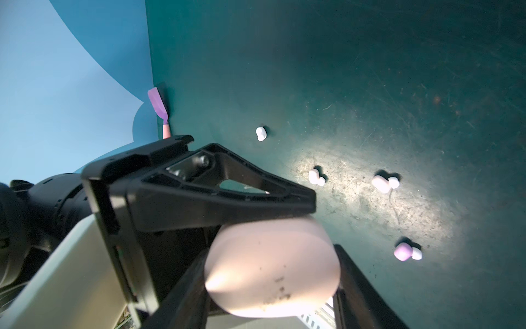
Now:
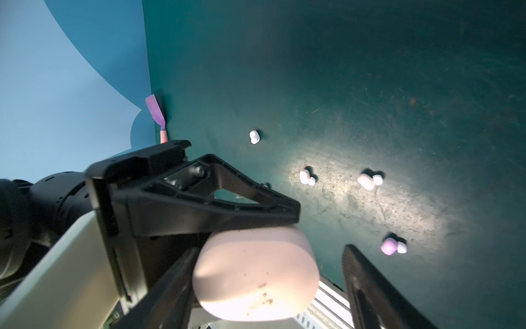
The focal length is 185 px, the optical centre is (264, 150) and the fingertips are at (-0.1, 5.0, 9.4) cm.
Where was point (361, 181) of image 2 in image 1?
[375, 183]
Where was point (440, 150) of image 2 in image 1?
[465, 153]
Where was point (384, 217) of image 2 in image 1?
[398, 221]
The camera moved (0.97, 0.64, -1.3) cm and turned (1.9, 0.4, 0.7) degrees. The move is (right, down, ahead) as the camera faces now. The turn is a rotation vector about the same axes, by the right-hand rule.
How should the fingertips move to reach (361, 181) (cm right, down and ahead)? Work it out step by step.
Match in image 1: (375, 183)
Lens distortion: small
Without the rotation = (375, 183) rotated by (-1.9, -0.4, -0.7) degrees = (374, 188)
Parallax in x = 374 - 361 = 13 px
Pixels from centre = 374 - 264 = 110 px
Depth = (focal length · move right - pixels from centre · move ahead) / parallax = (185 · 0.97 - 110 · (-1.3)) / 13 = (179.45 - (-143)) / 13 = 322.45 / 13 = 24.8 cm
Right of the camera ≈ 13.0 cm
Down from the camera ≈ 3.9 cm
Offset = (right, down, depth) - fingertips = (13.0, 3.9, 24.8) - (-0.1, 5.0, 9.4) = (13.1, -1.1, 15.4) cm
Between the fingers? no
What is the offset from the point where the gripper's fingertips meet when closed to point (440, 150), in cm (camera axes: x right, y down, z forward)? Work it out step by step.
Match in image 1: (465, 153)
Lens distortion: small
Without the rotation = (465, 153) rotated by (-1.9, -0.4, -0.7) degrees = (462, 157)
Parallax in x = 462 - 440 = 22 px
Pixels from centre = 462 - 264 = 198 px
Depth = (focal length · move right - pixels from centre · move ahead) / parallax = (185 · 0.97 - 198 · (-1.3)) / 22 = (179.45 - (-257.4)) / 22 = 436.85 / 22 = 19.9 cm
Right of the camera = (x - centre x) · depth / focal length = (440 - 264) · 19.9 / 185 = 18.9 cm
Down from the camera = (y - centre y) · depth / focal length = (150 - 150) · 19.9 / 185 = 0.0 cm
Offset = (right, down, depth) - fingertips = (18.9, 0.0, 19.9) - (-0.1, 5.0, 9.4) = (19.0, -5.0, 10.5) cm
Between the fingers? no
